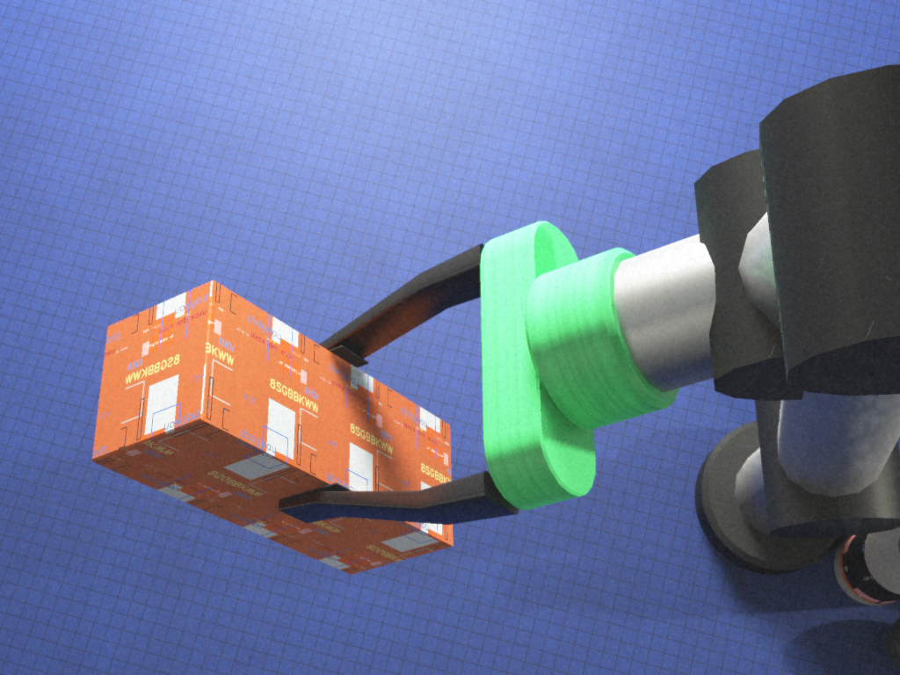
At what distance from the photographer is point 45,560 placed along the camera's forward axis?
938mm

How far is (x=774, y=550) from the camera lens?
0.91m

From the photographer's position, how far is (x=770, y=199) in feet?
1.46

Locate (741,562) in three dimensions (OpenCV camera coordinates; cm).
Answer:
(19.7, 15.2, 91.9)

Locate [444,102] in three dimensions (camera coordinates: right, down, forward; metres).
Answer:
(-0.004, -0.179, 1.037)

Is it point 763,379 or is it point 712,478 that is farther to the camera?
point 712,478

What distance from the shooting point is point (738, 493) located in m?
0.91

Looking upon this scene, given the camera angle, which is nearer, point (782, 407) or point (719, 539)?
point (782, 407)

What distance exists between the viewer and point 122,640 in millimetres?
923

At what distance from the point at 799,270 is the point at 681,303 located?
130mm

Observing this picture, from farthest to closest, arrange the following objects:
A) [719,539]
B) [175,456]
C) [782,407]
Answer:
[719,539] > [782,407] > [175,456]

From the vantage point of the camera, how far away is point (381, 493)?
62.9cm

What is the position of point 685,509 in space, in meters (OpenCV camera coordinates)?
(0.164, 0.120, 0.950)

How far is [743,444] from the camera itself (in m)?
0.93

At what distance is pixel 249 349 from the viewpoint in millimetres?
636

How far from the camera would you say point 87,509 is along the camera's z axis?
3.110 ft

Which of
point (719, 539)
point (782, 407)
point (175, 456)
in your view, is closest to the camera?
point (175, 456)

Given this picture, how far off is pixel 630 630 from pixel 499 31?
46.3cm

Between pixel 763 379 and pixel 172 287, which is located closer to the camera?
pixel 763 379

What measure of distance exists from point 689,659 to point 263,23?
0.57 meters

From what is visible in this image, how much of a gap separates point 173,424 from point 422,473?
0.550 ft

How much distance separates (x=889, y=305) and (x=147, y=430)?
0.34 m

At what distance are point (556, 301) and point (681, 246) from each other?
5.7cm
